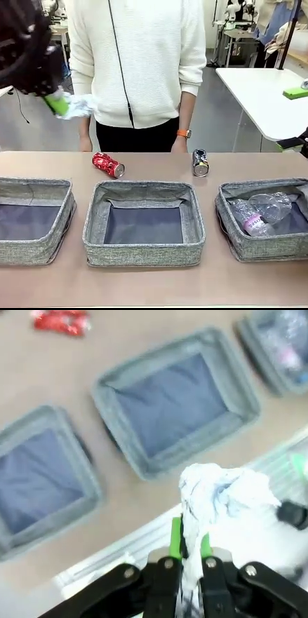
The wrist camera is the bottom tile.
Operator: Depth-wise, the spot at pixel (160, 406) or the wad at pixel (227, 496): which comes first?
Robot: the wad at pixel (227, 496)
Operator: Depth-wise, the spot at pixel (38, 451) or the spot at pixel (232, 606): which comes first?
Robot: the spot at pixel (232, 606)
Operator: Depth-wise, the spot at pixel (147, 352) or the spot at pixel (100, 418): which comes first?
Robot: the spot at pixel (147, 352)
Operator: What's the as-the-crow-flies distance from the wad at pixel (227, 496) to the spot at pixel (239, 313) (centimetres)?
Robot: roughly 57.9 centimeters
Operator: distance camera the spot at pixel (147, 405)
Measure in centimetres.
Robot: roughly 51.3 centimeters
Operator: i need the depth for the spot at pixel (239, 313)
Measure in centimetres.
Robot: roughly 52.5 centimeters
